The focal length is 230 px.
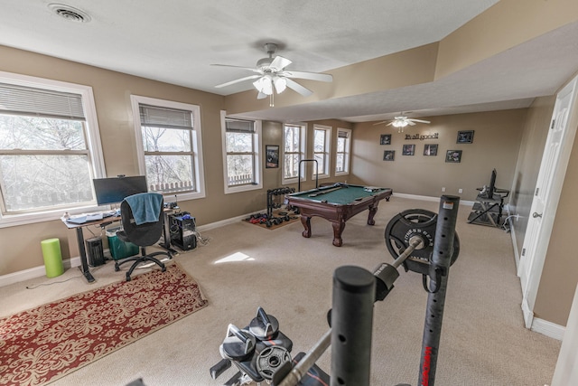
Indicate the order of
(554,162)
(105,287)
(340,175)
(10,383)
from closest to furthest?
(10,383) < (554,162) < (105,287) < (340,175)

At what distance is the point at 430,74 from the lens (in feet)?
7.52

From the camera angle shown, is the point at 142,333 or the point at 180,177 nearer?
the point at 142,333

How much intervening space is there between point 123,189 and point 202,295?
1.88 meters

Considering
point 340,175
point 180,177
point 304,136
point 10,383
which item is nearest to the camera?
point 10,383

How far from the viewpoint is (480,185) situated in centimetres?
624

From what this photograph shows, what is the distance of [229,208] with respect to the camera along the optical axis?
4969 millimetres

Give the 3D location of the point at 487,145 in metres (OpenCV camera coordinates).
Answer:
(5.17, -1.25, 6.04)

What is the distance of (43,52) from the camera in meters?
2.64

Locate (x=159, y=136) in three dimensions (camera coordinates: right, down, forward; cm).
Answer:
(-215, -93, 385)

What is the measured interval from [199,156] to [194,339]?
10.2 feet

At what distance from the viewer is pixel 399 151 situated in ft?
24.7

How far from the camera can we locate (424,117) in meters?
6.93

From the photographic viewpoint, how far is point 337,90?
9.73 ft

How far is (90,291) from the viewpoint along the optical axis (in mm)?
2596

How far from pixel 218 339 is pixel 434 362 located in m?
1.61

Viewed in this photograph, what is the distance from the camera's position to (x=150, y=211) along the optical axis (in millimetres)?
2768

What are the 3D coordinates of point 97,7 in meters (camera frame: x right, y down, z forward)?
(-1.46, -1.42, 1.77)

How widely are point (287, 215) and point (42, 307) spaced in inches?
157

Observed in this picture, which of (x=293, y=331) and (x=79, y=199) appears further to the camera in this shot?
(x=79, y=199)

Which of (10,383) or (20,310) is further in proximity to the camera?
(20,310)

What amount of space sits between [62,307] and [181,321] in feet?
4.16

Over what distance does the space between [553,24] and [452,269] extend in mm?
2755
